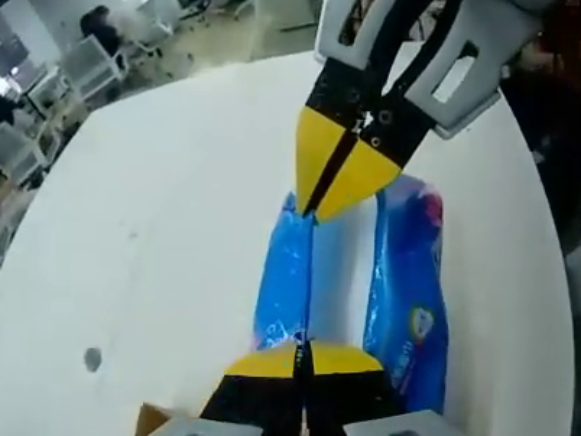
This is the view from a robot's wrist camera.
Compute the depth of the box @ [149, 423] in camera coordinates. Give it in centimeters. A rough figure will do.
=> 24 cm.
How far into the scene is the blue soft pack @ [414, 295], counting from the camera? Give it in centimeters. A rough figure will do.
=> 13 cm.
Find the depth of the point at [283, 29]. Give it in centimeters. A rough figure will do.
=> 253 cm.
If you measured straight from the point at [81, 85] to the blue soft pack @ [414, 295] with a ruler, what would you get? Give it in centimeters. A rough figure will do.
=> 309 cm.
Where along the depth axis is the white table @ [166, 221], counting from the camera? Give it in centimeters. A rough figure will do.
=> 45 cm.
